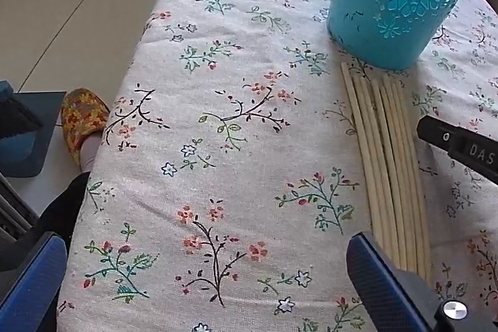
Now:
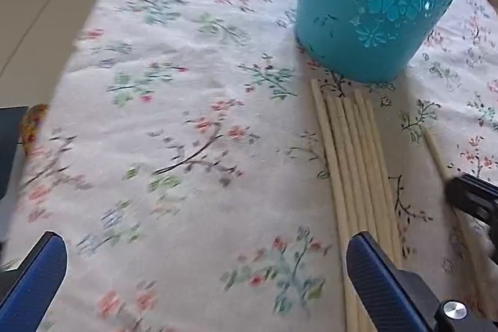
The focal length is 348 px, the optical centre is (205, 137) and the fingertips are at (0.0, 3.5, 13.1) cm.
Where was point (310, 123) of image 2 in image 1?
[341, 94]
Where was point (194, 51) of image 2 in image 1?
[248, 34]
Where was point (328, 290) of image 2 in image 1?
[356, 215]
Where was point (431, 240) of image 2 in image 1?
[437, 190]
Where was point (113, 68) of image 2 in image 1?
[182, 42]
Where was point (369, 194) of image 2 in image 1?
[389, 149]
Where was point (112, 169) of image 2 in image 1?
[186, 115]
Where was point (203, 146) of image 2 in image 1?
[258, 103]
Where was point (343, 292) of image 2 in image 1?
[369, 218]
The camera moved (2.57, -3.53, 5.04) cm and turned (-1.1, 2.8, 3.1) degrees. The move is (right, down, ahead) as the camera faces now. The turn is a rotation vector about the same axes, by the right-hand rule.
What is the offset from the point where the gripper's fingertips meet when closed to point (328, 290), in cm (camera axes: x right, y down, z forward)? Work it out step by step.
Same point in image 1: (356, 215)
Lens distortion: too large to triangulate
Estimated depth ≈ 15.1 cm
Right of the camera ≈ 6.0 cm
Down from the camera ≈ 7.5 cm
From the fingertips = (right, down, depth) - fingertips = (6.0, 7.5, 15.1) - (0.0, 3.5, 13.1) = (6.0, 4.0, 2.0) cm
Between the fingers? no
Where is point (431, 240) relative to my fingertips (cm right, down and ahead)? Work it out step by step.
Same point in image 1: (437, 190)
Lens distortion: too large to triangulate
Estimated depth ≈ 16.7 cm
Right of the camera ≈ 13.3 cm
Down from the camera ≈ 6.1 cm
From the fingertips = (right, down, depth) - fingertips = (13.3, 6.1, 16.7) - (0.0, 3.5, 13.1) = (13.3, 2.6, 3.6) cm
Between the fingers? no
